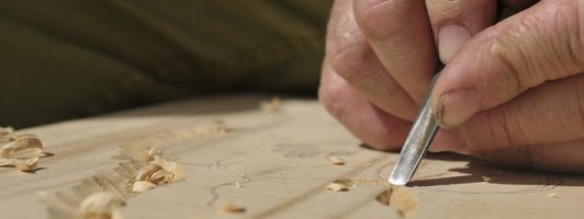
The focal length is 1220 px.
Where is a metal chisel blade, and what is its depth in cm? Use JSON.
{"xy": [415, 142], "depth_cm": 38.0}
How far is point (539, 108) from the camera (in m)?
0.38
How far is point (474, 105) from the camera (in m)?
0.37
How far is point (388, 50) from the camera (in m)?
0.40
